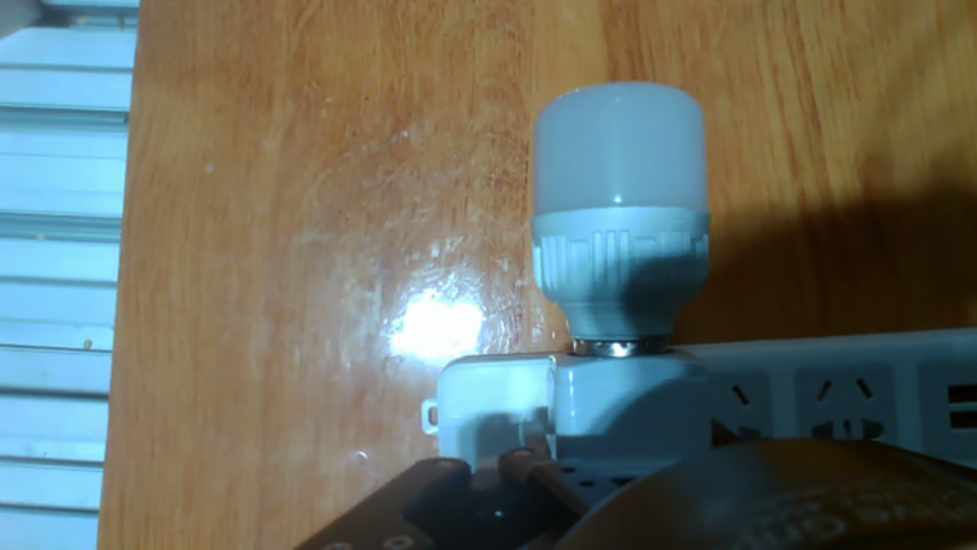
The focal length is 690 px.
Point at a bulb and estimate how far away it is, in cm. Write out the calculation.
Location: (622, 200)
Endpoints: (621, 84), (621, 341)
Span in the image = 341 − 84 = 257 px
Real span ≈ 7.1 cm
Distance from the camera = focal length × real span ÷ span in the image = 690 × 7.1 ÷ 257 = 19.1 cm
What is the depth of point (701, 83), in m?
0.278
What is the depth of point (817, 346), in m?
0.236
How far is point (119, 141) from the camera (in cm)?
28.8
